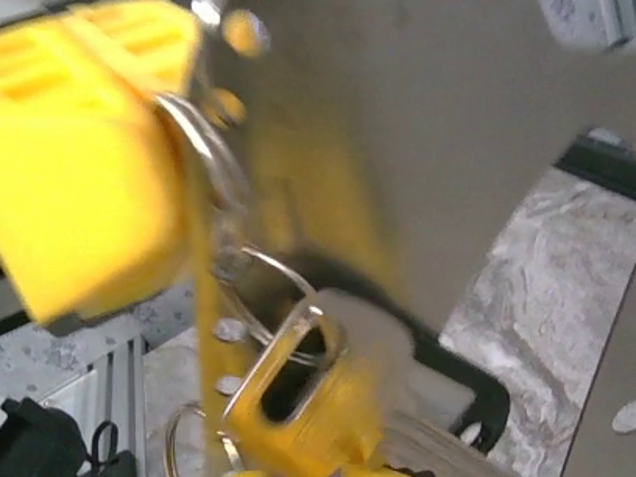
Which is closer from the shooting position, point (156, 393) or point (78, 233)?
point (78, 233)

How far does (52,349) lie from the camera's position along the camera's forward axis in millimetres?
734

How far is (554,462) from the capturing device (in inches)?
14.77

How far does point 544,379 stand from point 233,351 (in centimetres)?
39.6

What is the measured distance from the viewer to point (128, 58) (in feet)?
0.295

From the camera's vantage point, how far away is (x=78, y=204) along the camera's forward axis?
7.8 centimetres

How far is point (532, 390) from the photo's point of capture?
0.426 metres

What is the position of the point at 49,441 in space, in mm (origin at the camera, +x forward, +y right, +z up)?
(421, -192, -145)

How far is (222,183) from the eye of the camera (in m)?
0.073

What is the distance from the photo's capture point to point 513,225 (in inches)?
23.49

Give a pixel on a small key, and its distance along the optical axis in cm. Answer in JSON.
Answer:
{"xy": [292, 406], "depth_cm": 8.4}

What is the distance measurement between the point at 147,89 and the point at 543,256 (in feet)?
1.679

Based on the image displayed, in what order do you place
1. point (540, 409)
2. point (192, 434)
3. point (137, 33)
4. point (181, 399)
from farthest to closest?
point (181, 399), point (192, 434), point (540, 409), point (137, 33)

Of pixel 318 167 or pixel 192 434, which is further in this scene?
pixel 192 434

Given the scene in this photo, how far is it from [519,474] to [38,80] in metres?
0.375

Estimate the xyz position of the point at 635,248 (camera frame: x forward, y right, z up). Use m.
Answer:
(0.495, 0.255, -0.009)

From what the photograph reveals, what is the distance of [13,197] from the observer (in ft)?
0.265

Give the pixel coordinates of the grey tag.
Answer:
(502, 172)
